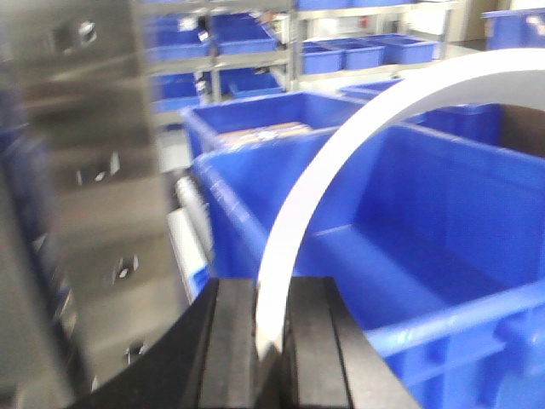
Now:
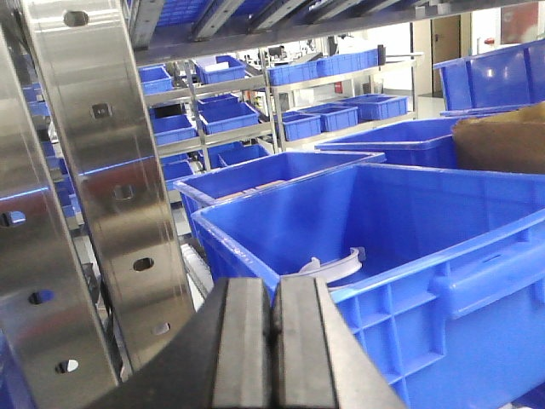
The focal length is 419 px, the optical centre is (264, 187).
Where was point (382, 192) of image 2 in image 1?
[416, 161]
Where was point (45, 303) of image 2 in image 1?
out of view
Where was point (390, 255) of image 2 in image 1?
[409, 231]
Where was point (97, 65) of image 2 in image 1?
out of view
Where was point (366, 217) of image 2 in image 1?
[390, 185]
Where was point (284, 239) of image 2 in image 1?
hidden
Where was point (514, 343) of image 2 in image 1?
out of view
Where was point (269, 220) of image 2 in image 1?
[281, 175]
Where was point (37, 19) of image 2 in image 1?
out of view
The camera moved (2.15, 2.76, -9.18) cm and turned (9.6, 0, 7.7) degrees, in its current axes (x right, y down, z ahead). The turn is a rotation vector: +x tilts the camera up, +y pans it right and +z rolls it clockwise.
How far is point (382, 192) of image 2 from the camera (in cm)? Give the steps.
In image 1: (416, 161)
Lens distortion: small
Corrected for the turn = (416, 161) rotated by (-9.6, 0, -7.7) degrees = (416, 211)
Disparity in x = 416 − 382 = 34 px
Pixels from centre = 416 − 264 = 152 px
Depth = (focal length × move right − pixels from centre × move ahead) ÷ disparity = (419 × 2.15 − 152 × (-9.18)) ÷ 34 = (900.85 − (-1395.36)) ÷ 34 = 2296.21 ÷ 34 = 67.5 cm
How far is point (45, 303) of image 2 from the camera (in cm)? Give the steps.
In image 1: out of view, so can't triangulate
Depth ≈ 23.7 cm
